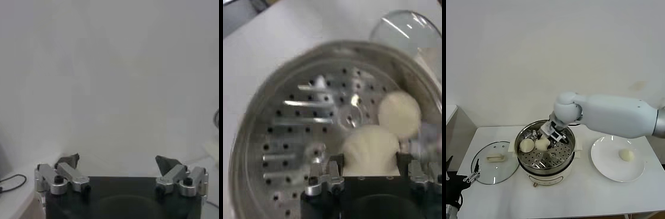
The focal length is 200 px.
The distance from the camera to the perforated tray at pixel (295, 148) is 28.7 centimetres.
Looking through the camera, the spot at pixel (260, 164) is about 27.1 centimetres away.
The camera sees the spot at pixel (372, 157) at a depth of 21.6 centimetres.
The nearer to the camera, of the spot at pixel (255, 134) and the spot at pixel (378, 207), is the spot at pixel (378, 207).
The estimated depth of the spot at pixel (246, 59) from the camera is 42.0 centimetres.
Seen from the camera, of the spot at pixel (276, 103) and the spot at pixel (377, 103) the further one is the spot at pixel (377, 103).
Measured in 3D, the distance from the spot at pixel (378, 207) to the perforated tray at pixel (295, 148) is 18.2 centimetres.
